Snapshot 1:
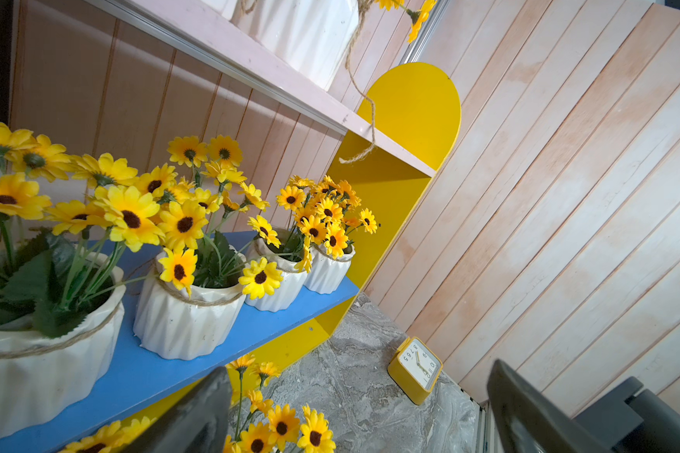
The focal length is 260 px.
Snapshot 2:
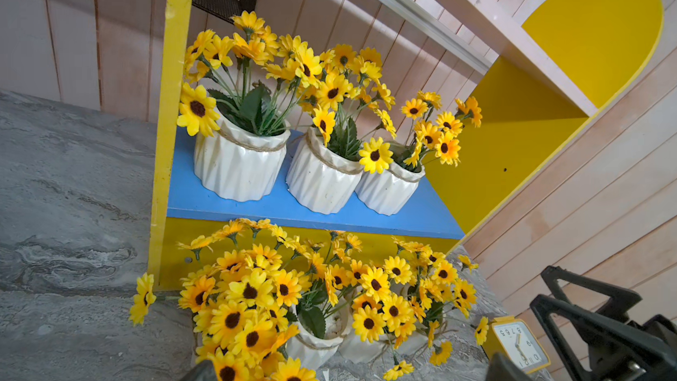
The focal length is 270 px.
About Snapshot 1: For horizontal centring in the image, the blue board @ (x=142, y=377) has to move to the right.
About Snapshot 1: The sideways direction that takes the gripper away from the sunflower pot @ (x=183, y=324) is right.
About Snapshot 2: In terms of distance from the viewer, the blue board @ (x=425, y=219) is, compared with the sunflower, farther.
